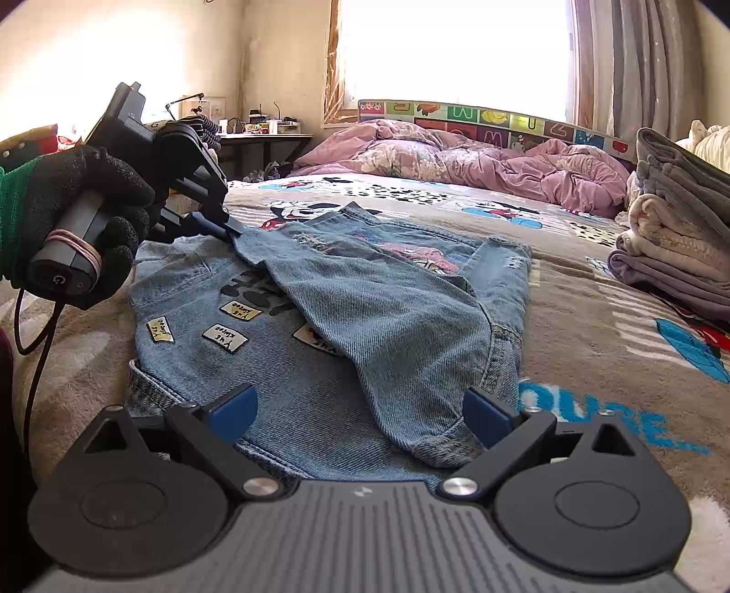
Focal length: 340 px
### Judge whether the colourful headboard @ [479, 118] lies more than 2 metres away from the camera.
no

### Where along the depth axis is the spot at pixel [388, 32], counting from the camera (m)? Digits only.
1.51

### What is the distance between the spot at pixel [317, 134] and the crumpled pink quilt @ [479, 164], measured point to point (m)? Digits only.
1.09

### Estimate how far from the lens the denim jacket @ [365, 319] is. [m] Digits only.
0.20

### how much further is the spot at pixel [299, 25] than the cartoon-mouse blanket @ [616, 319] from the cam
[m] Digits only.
1.38

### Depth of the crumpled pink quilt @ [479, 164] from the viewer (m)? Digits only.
1.29

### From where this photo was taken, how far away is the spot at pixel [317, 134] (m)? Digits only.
1.91

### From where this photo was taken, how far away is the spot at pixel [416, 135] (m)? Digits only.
1.50

